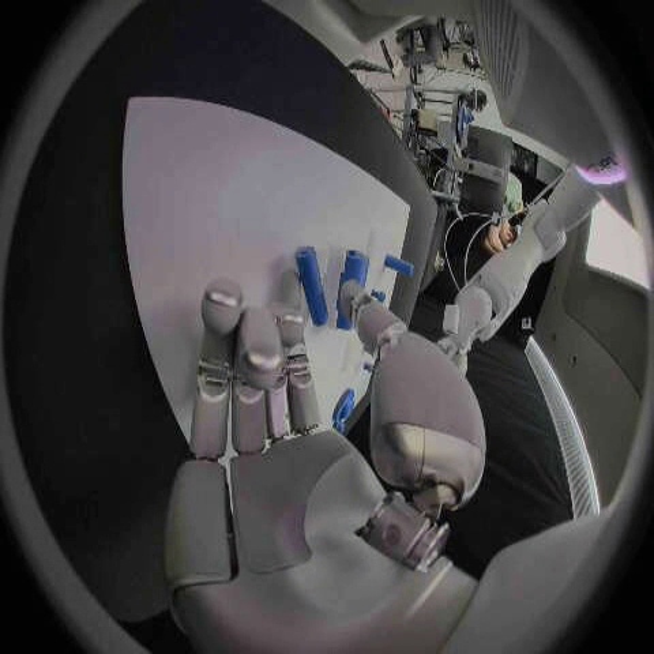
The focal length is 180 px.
point (191,277) or point (399,262) in front = Point (191,277).
depth at point (418,211) = 0.353 m.
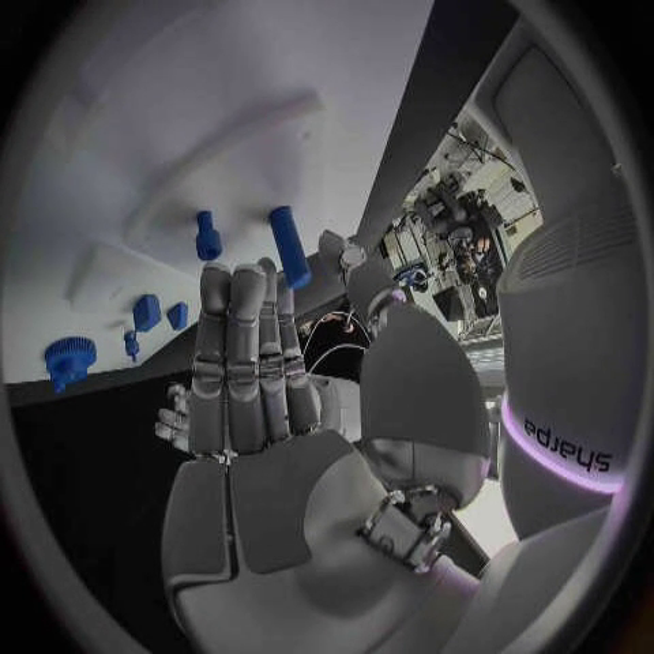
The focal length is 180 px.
point (344,191) or point (255,138) in front = Point (255,138).
depth at point (412,143) = 0.103 m.
